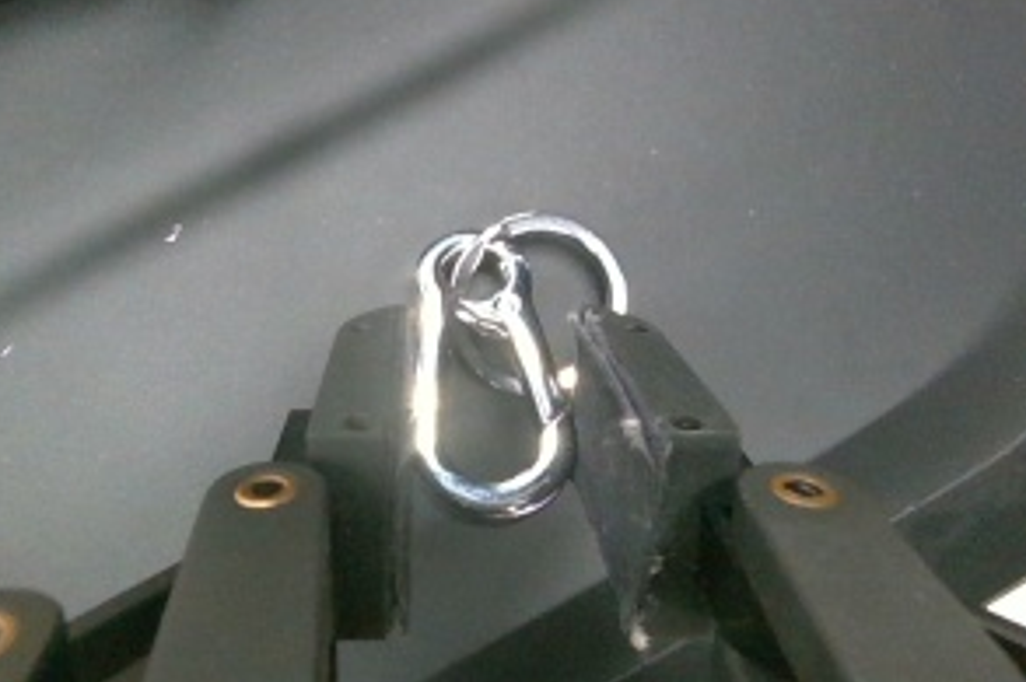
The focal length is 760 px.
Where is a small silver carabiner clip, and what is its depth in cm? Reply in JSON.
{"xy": [498, 501], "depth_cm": 11.6}
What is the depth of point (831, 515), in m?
0.067
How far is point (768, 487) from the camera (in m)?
0.072
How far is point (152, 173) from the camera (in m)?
0.127
